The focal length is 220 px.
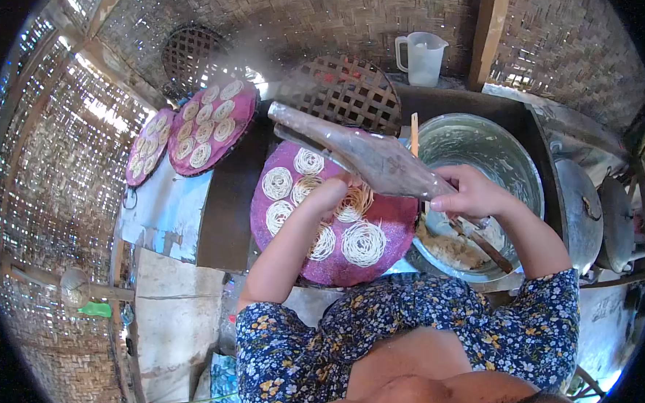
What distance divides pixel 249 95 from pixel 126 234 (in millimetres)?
676

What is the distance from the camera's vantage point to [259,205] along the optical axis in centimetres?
49.4

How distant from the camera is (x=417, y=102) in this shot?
1.801ft

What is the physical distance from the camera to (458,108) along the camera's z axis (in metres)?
0.531

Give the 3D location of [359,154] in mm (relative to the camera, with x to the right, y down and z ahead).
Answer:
(42, -54, 250)

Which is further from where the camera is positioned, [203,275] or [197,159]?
[203,275]

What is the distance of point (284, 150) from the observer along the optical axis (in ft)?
1.707

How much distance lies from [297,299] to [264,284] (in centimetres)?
108.2

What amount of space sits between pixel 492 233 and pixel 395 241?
33.0cm

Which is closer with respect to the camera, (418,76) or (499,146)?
(499,146)

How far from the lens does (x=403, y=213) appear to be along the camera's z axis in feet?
1.330

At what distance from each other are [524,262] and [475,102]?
0.506 m

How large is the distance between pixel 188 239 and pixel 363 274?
433 mm

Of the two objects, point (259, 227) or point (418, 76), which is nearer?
point (259, 227)

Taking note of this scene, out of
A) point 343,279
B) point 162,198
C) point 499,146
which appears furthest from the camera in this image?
point 162,198

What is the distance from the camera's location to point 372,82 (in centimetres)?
55.9

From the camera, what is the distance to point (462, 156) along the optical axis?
593mm

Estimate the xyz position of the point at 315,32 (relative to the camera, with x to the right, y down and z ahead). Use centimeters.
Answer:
(-2.4, -52.2, 54.9)

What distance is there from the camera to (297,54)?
0.658 m

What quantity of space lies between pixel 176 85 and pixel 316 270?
1.069 m

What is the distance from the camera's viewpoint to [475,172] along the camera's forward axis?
24.0 centimetres

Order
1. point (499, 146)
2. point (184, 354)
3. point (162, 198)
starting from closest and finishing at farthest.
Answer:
point (499, 146)
point (162, 198)
point (184, 354)

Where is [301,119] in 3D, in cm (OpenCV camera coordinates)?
(-2.5, -9.7, 25.4)
